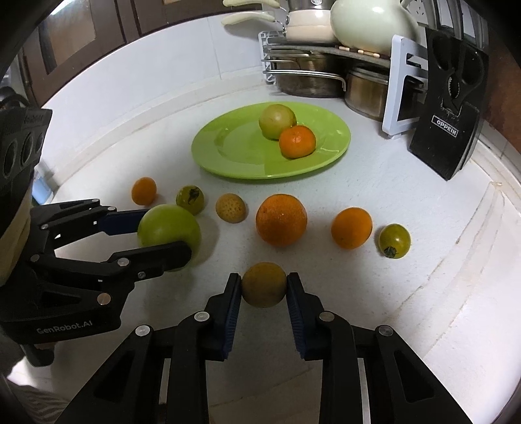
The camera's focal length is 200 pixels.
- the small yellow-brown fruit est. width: 1.0 in
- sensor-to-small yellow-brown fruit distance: 4.1 in
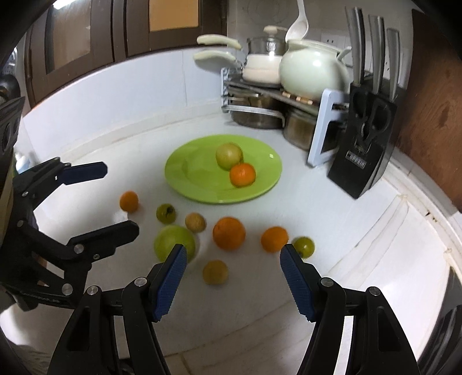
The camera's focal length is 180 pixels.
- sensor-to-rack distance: 11.4 in
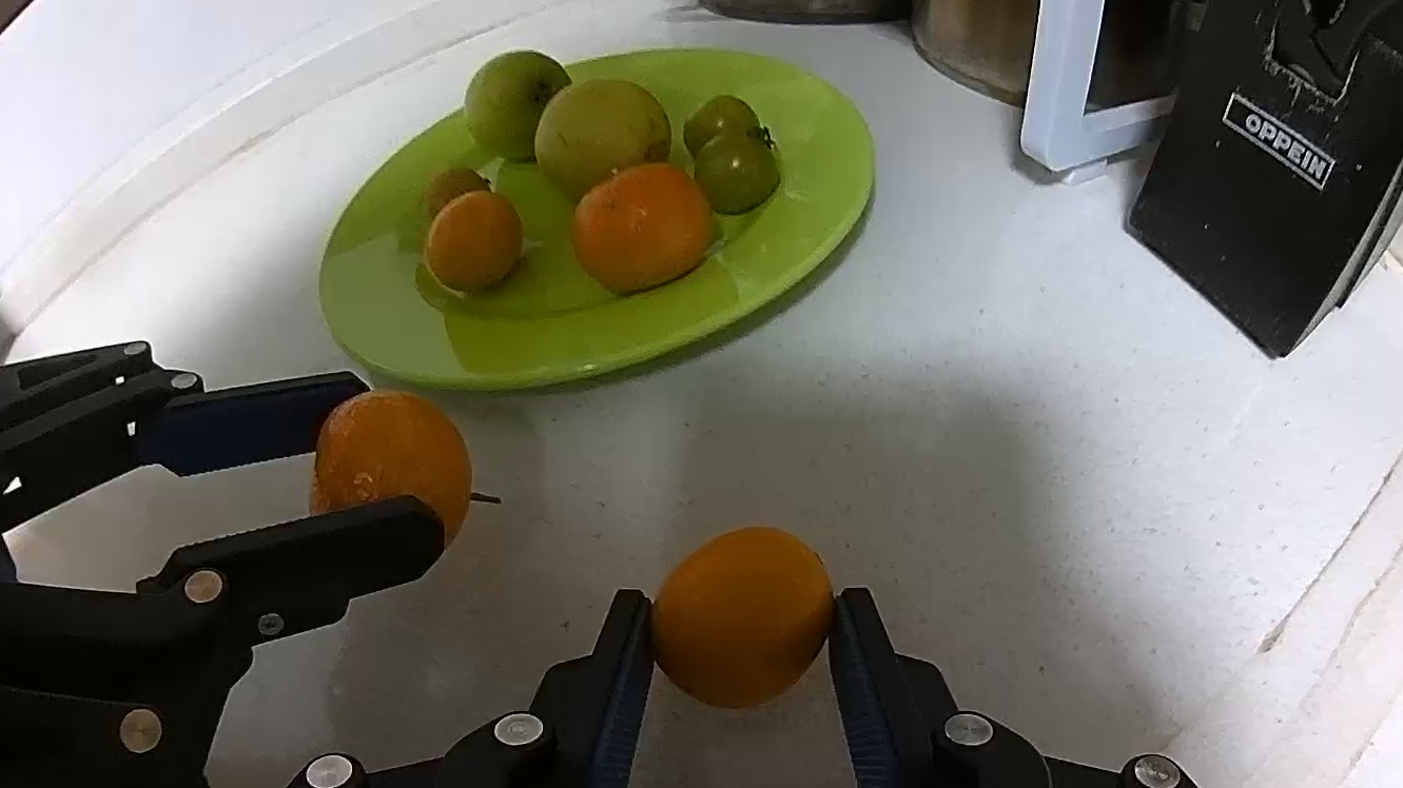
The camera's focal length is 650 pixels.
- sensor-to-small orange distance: 4.3 in
